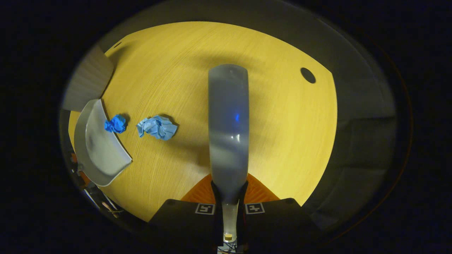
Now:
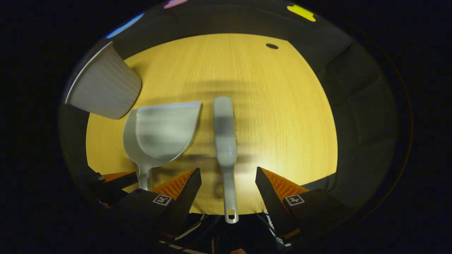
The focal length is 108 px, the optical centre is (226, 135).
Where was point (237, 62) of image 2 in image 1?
hidden
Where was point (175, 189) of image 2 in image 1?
on the gripper
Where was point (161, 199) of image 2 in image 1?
on the gripper
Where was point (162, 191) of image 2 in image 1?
on the gripper
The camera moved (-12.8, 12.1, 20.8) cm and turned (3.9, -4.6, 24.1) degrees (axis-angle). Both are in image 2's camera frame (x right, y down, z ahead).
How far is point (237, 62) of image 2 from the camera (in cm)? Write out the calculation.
In image 1: hidden, so can't triangulate
Depth by eye ≈ 25.7 cm
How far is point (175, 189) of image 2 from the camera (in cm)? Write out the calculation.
In image 1: it moves with the camera, so can't triangulate
Depth by eye ≈ 8.7 cm
